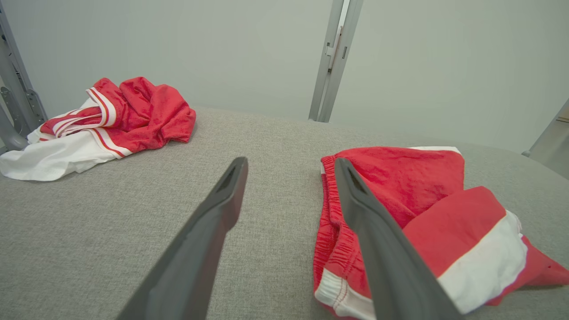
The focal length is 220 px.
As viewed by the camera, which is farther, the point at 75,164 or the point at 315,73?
the point at 315,73

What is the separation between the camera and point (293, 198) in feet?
0.85

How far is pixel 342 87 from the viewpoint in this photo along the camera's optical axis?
2.433ft

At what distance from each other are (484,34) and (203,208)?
967 mm

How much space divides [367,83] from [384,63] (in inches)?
3.14

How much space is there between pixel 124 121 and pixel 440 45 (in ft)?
2.83

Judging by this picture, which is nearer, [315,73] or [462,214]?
[462,214]

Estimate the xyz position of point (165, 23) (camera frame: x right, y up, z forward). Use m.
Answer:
(-0.362, 0.381, 0.636)

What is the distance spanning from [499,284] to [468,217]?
0.201 ft

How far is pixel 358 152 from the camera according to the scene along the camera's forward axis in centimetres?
26.9

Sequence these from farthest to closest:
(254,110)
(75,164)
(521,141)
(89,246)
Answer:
1. (521,141)
2. (254,110)
3. (75,164)
4. (89,246)

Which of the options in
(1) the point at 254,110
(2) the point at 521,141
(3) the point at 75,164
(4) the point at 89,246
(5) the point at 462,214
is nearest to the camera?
(4) the point at 89,246

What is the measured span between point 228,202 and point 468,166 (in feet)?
1.59

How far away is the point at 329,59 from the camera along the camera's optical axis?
0.70m

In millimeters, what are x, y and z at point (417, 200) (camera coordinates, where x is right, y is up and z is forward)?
(144, -54, 236)

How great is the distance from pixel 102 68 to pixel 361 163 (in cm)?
86.9

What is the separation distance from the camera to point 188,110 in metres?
0.35

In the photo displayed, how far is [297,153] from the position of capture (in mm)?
339

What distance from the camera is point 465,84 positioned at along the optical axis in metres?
0.74

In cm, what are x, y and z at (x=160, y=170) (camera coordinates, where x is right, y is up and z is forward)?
(-15.6, -2.4, 26.6)

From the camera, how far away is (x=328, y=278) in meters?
0.14

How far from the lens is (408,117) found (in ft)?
2.64

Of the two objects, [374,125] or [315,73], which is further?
[374,125]
